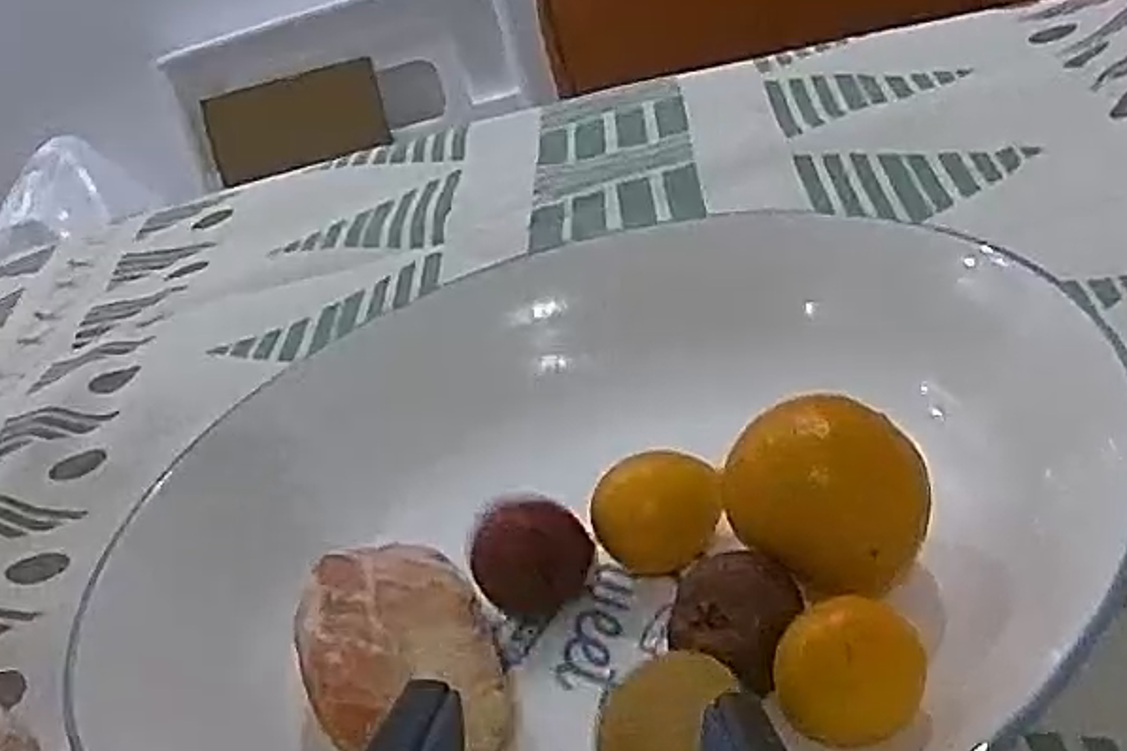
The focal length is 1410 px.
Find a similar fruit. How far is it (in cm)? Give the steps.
Location: (822, 476)
Edge pixels: (746, 426), (915, 556)
Span in the image = √((915 − 746)² + (556 − 426)²) = 213 px
Actual span ≈ 3.8 cm
Distance = focal length × actual span / span in the image = 1410 × 3.8 / 213 = 25.2 cm
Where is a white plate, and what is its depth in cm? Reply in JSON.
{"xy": [529, 374], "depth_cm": 33.2}
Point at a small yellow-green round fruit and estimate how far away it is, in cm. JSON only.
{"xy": [654, 706], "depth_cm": 22.0}
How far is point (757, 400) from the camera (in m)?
0.311
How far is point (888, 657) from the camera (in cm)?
21.8
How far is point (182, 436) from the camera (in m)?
0.392
